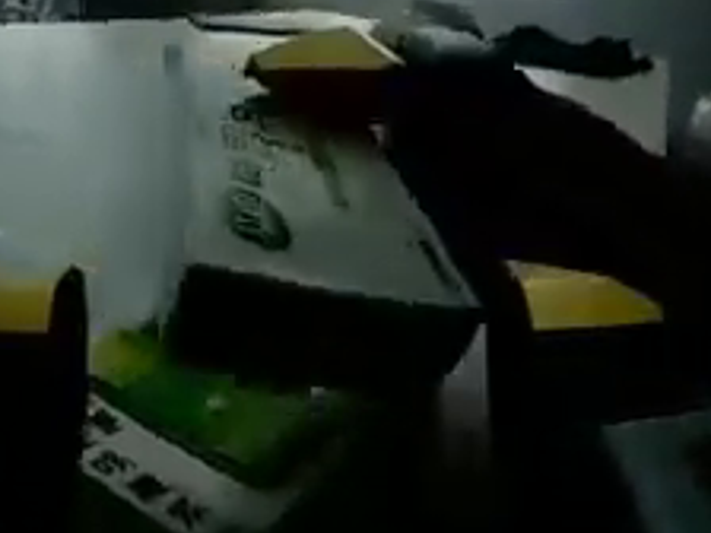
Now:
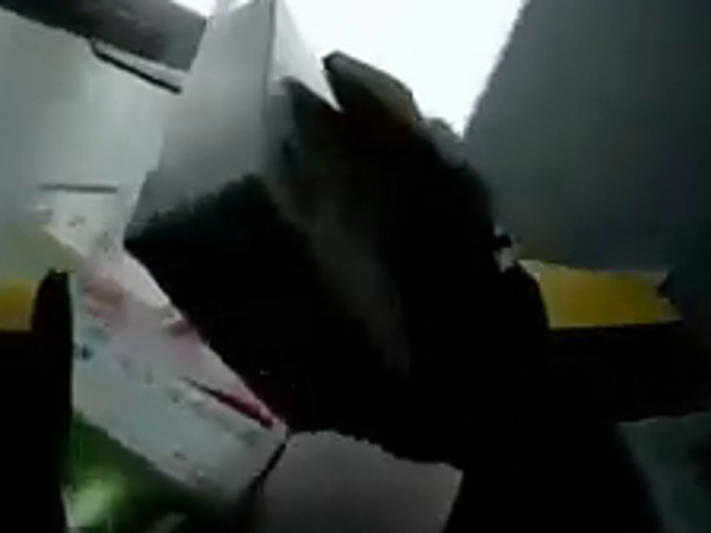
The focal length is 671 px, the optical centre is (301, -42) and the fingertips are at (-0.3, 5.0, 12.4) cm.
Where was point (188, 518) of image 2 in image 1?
[356, 433]
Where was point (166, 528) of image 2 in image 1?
[336, 450]
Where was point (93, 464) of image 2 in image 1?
[256, 399]
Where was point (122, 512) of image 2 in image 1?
[288, 441]
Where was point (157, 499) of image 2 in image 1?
[323, 423]
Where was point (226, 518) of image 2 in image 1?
[409, 421]
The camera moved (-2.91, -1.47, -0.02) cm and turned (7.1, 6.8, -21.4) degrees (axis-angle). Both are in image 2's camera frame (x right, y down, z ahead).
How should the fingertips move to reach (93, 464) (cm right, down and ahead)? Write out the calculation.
In image 1: (256, 399)
Lens distortion: too large to triangulate
Depth: about 18.3 cm
Right of the camera: about -7.5 cm
Down from the camera: about 18.3 cm
From the fingertips = (right, down, depth) - fingertips = (-7.5, 18.3, 18.3) - (-0.3, 5.0, 12.4) = (-7.2, 13.3, 5.9) cm
If I closed now, would that point be between the fingertips? no
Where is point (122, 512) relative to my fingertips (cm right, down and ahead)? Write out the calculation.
In image 1: (288, 441)
Lens distortion: too large to triangulate
Depth: about 16.3 cm
Right of the camera: about -6.1 cm
Down from the camera: about 18.7 cm
From the fingertips = (right, down, depth) - fingertips = (-6.1, 18.7, 16.3) - (-0.3, 5.0, 12.4) = (-5.8, 13.7, 3.9) cm
If I closed now, would that point be between the fingertips? no
